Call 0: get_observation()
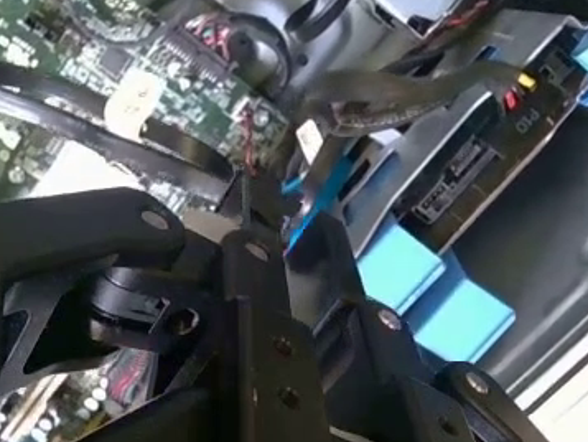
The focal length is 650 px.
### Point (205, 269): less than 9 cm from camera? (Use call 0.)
No

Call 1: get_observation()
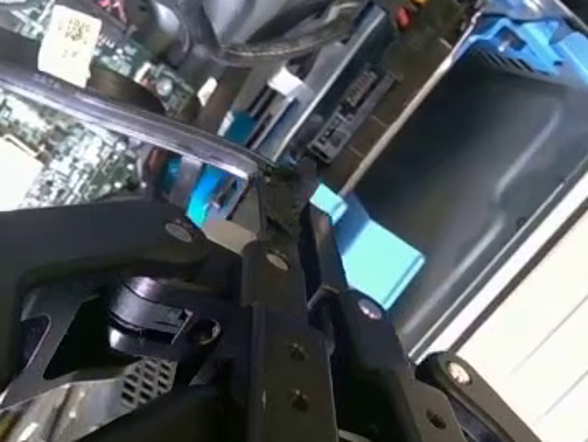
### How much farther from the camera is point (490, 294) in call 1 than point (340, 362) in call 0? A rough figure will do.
7 cm

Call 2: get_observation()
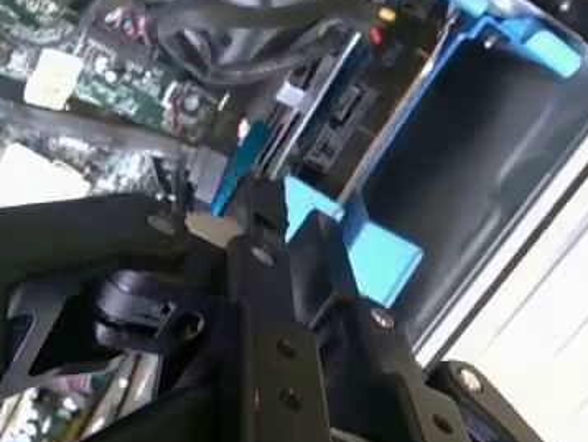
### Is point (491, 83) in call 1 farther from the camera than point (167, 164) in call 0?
Yes

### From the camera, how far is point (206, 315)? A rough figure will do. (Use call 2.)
About 11 cm

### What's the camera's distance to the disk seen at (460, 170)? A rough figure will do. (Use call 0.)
About 20 cm

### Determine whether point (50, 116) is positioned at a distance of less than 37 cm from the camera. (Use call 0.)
Yes

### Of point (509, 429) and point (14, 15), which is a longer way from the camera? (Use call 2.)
Point (14, 15)

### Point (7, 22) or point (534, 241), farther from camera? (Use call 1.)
Point (7, 22)

